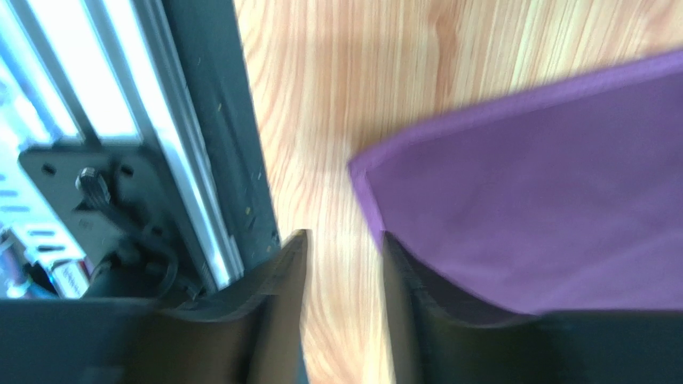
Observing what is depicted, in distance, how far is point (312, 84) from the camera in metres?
0.15

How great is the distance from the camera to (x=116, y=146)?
0.17 meters

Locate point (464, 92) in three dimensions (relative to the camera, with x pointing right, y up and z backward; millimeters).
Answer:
(49, 43, -143)

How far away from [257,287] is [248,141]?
0.364 ft

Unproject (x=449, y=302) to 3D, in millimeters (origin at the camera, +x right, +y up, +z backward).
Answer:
(23, -24, -77)

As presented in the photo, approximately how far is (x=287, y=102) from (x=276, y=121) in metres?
0.01

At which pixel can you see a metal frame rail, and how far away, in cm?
(200, 160), 18.6 cm

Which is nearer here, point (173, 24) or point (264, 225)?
point (173, 24)

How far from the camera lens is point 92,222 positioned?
19.3cm

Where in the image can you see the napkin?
(545, 208)

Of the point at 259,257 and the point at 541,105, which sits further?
the point at 259,257

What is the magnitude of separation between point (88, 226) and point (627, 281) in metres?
0.32

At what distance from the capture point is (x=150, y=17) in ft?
0.44

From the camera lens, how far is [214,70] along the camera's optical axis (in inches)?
6.00

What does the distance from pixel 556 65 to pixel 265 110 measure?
12.1cm

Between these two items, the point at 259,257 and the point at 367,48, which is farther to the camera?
the point at 259,257

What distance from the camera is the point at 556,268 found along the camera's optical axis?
20.4 centimetres

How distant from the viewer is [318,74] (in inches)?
5.65

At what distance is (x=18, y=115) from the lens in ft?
0.53
